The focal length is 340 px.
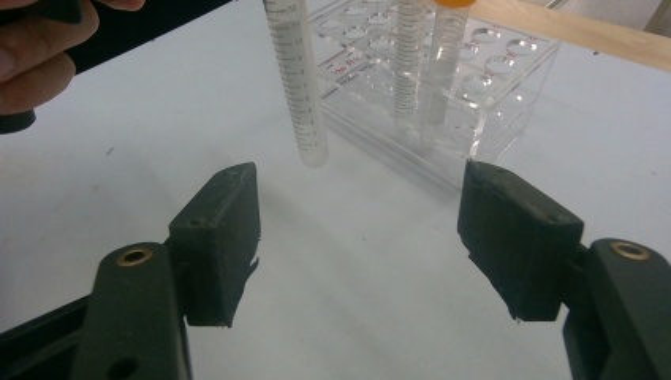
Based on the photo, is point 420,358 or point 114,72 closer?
point 420,358

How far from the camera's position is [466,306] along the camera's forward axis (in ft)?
0.614

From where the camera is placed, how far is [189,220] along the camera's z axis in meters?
0.073

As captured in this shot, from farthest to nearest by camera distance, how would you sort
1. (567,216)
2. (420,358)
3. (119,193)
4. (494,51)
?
(119,193) → (494,51) → (420,358) → (567,216)

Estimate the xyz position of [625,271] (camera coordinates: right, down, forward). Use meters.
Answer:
(0.053, 0.015, 0.062)

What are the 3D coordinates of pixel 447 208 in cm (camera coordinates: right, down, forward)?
(7.4, 1.1, 22.6)

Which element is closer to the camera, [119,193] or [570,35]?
[119,193]

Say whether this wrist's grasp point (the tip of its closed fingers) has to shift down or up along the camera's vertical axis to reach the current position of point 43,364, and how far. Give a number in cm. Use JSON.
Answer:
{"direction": "down", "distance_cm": 2.0}

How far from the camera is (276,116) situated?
0.300 m

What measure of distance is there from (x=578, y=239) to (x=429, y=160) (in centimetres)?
18.6

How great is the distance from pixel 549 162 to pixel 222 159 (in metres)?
0.244

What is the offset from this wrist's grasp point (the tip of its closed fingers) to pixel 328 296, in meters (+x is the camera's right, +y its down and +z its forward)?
(-0.013, 0.053, 0.086)

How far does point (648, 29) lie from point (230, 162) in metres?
1.583

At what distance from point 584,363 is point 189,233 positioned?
0.268 feet

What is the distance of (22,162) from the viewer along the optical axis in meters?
0.294

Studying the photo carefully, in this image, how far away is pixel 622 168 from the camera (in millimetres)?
231

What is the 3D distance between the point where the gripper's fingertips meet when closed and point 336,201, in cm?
12.7

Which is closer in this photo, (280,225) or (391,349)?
(391,349)

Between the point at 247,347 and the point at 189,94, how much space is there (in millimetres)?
250

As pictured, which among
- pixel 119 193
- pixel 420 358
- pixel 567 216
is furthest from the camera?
pixel 119 193

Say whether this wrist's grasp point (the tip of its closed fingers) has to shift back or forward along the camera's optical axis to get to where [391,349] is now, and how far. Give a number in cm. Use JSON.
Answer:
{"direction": "forward", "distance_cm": 6.5}

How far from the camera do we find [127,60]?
14.96 inches

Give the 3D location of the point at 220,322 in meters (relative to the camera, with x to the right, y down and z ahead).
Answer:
(-0.025, 0.029, 0.076)

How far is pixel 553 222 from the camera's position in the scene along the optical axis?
0.071 m

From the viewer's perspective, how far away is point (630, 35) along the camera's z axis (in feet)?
1.165

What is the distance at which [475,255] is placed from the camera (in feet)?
0.317

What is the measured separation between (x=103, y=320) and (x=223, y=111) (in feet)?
0.918
